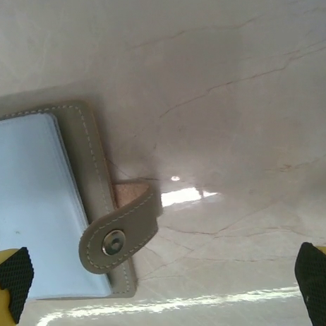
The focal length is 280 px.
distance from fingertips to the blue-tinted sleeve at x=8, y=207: 9cm
